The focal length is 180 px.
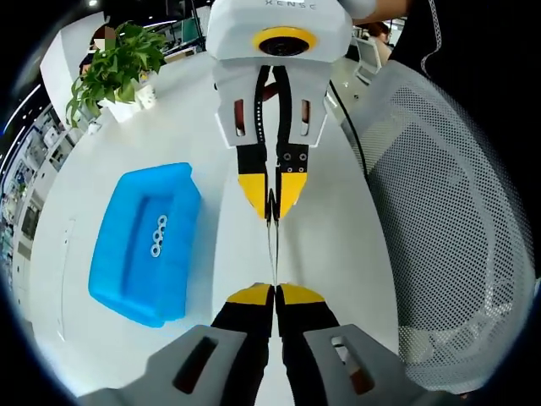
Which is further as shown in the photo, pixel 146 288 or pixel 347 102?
pixel 347 102

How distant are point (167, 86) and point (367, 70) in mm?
1882

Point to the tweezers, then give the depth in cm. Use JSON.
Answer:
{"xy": [277, 246], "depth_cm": 17.4}

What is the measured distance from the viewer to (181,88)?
46.6 centimetres

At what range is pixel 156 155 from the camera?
270mm

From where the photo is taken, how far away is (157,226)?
0.191 metres

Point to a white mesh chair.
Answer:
(448, 238)

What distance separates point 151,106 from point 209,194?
48.5 centimetres

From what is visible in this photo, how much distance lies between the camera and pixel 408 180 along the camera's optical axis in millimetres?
191

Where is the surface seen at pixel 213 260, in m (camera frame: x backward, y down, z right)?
(-0.171, 0.059, -0.063)

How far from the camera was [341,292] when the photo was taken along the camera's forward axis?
0.149 meters

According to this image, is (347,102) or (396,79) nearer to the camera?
(396,79)

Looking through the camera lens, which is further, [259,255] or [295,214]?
[295,214]

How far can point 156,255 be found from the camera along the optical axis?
169 millimetres

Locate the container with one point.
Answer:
[114, 263]

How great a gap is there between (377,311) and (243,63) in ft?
0.791

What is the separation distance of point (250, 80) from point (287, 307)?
5.41 inches

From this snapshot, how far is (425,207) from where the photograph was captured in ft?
0.524

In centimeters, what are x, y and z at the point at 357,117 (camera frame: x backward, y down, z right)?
(-26.6, -15.4, 15.0)

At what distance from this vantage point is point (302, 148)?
0.417 ft
